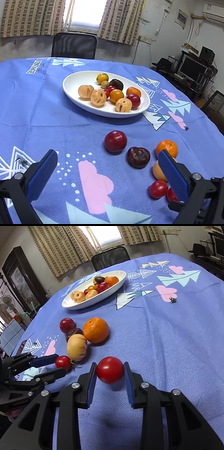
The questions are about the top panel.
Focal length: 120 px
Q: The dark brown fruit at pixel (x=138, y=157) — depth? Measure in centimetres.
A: Roughly 19.8cm from the viewpoint.
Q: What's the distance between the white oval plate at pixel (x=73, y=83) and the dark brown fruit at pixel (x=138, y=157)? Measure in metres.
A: It comes to 0.283m.
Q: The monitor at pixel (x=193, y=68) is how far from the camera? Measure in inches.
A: It's roughly 56.9in from the lens.
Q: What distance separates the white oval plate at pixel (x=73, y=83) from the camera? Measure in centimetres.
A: Roughly 36.0cm.
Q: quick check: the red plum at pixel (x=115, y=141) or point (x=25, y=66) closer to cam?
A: The red plum at pixel (x=115, y=141) is nearer the lens.
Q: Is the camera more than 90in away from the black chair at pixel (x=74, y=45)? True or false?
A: False
